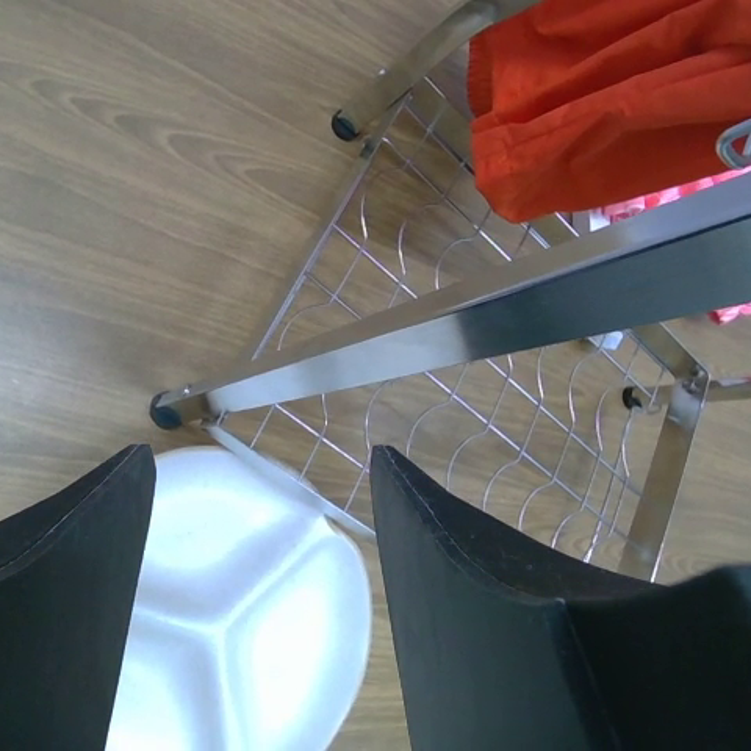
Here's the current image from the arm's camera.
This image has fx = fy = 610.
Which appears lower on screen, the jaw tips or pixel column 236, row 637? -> In the image, pixel column 236, row 637 appears lower than the jaw tips.
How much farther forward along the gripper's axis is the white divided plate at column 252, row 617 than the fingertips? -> Around 47mm forward.
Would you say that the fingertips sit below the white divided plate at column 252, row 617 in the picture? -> No.
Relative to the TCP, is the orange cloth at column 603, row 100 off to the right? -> yes
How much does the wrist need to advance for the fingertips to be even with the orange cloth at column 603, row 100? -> It's 242mm.
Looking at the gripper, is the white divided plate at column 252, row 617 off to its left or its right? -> Left, I think.
